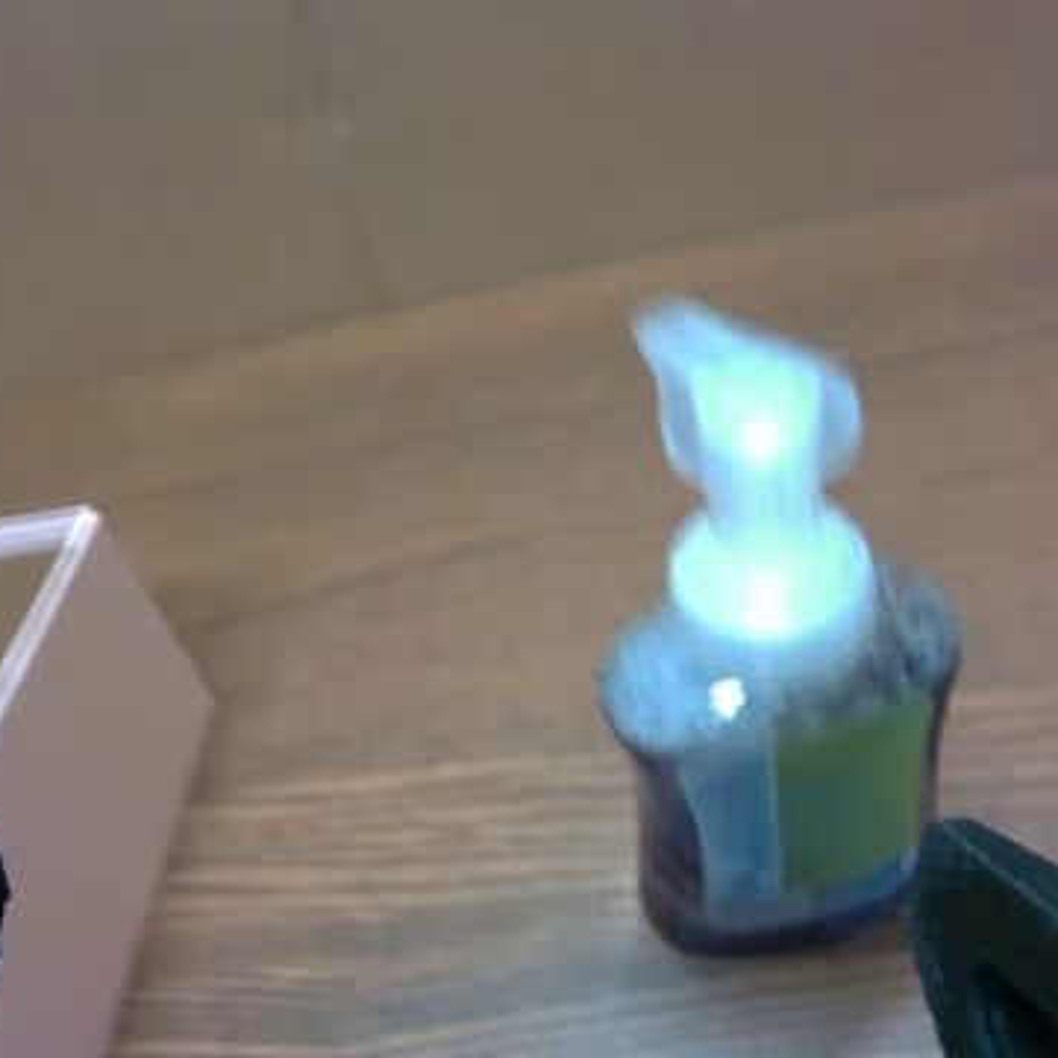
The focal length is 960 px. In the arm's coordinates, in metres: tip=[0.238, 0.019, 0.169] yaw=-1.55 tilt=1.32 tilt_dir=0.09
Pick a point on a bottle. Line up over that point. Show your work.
Bottle: pixel (780, 677)
Where the gripper would land: below the image
Error right in the image ≈ 0.053 m
Error up in the image ≈ 0.082 m
Image right, in the arm's axes = (cos(yaw), sin(yaw)) = (cos(-1.55), sin(-1.55)) = (0.021, -1.000)
Image up, in the arm's axes = (-sin(yaw), cos(yaw)) = (1.000, 0.021)
Move = error right · image right + error up · image up = 0.053 · (0.021, -1.000) + 0.082 · (1.000, 0.021) = (0.083, -0.051) m
Target = tip + move = (0.238, 0.019) + (0.083, -0.051) = (0.321, -0.032) m
Length of the move = √(0.083² + (-0.051)²) = 0.097 m
Lined up to begin with (within 0.02 m)? 0.097 ≥ 0.02, so no
